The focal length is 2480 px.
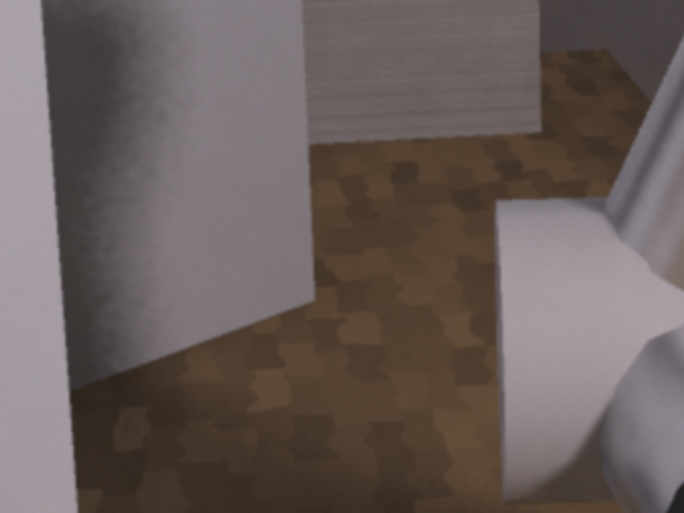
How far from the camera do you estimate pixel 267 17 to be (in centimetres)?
126.5

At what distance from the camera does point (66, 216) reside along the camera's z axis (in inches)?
46.51

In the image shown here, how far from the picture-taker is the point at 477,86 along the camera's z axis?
1.676 metres

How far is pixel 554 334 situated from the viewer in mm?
623

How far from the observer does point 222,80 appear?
1.248 meters

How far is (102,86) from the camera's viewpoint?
118.6 centimetres
